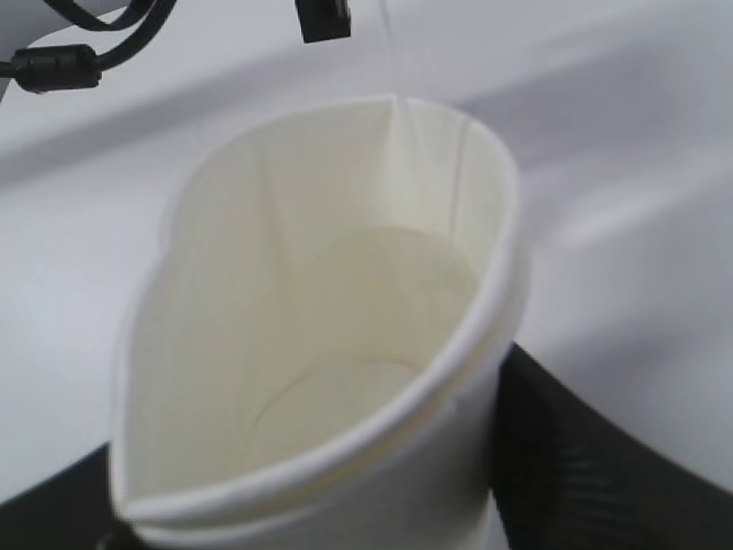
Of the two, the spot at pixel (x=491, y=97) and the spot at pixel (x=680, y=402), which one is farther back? The spot at pixel (x=491, y=97)
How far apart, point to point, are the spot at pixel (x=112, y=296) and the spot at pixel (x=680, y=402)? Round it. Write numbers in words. Twenty-six centimetres
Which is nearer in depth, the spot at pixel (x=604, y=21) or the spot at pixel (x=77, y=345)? The spot at pixel (x=77, y=345)
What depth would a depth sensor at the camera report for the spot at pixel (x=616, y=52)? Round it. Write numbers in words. Thirty-four centimetres
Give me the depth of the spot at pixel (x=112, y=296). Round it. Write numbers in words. Twenty-nine centimetres
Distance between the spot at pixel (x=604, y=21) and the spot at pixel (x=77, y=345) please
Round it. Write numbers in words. Thirty-seven centimetres
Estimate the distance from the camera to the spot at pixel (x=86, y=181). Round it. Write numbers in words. Thirty-nine centimetres
